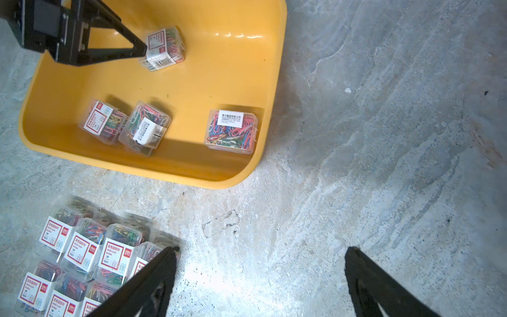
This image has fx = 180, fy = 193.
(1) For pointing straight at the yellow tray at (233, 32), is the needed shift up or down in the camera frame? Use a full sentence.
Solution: In the gripper's camera frame, the direction toward the yellow tray at (233, 32) is up.
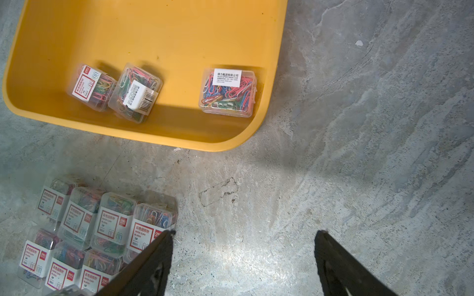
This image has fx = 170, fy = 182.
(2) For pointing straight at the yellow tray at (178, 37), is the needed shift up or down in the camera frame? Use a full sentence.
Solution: In the gripper's camera frame, the direction toward the yellow tray at (178, 37) is up.
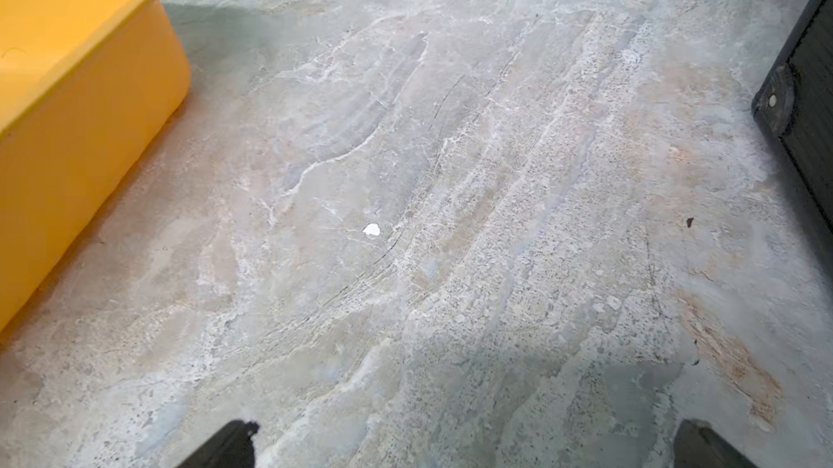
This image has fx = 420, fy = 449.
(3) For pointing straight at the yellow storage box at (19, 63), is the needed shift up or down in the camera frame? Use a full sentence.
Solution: In the gripper's camera frame, the direction toward the yellow storage box at (19, 63) is up.
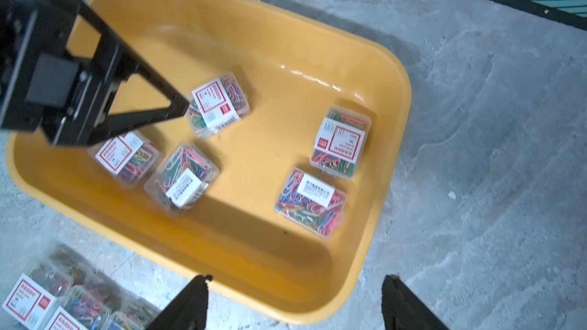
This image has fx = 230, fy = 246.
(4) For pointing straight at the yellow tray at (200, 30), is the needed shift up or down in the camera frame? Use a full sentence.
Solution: In the gripper's camera frame, the direction toward the yellow tray at (200, 30) is up.
